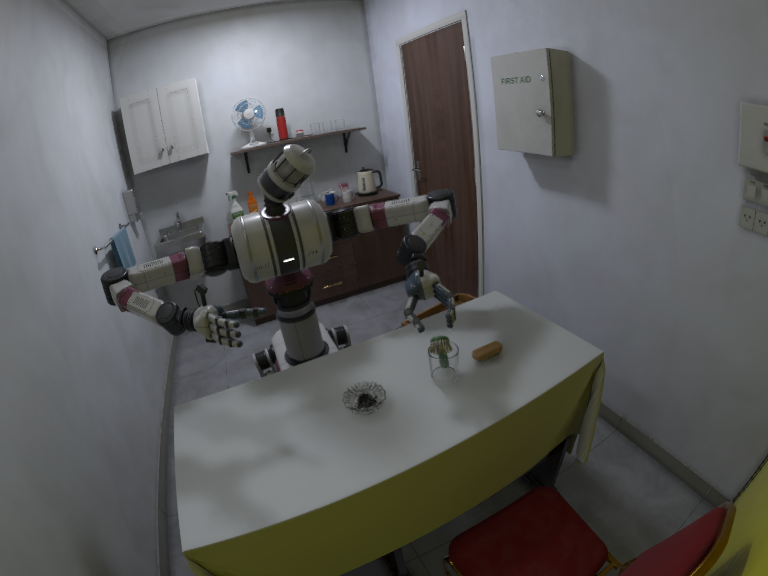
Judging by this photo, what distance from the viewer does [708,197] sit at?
0.905 meters

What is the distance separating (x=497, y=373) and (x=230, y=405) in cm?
74.6

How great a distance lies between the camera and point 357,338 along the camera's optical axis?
2631 mm

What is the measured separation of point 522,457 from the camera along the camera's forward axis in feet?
3.148

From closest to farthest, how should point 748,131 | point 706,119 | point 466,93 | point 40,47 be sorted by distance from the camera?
point 748,131
point 706,119
point 40,47
point 466,93

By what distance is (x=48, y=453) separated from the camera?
0.731m

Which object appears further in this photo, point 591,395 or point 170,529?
point 170,529

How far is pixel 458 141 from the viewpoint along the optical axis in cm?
218.8

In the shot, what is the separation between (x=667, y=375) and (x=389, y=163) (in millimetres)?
2710

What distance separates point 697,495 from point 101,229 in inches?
130.67

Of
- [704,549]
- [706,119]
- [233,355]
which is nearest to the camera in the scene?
[704,549]

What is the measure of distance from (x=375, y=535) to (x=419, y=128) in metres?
2.524

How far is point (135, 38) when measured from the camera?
2009 mm

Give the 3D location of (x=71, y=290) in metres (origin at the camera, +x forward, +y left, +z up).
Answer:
(1.211, 1.335, -0.011)

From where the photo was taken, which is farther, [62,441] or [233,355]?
[233,355]

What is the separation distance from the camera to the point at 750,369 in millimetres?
850

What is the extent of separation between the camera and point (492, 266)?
2261 mm

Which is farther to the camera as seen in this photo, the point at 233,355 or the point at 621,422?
the point at 233,355

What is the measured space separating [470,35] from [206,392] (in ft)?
8.897

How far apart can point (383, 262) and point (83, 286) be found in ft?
7.607

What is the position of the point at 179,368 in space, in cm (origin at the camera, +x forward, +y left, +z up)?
(249.0, 153.9, -60.6)

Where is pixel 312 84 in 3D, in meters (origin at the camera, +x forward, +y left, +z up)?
(2.767, 0.595, 1.694)

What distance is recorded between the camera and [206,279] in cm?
301.0
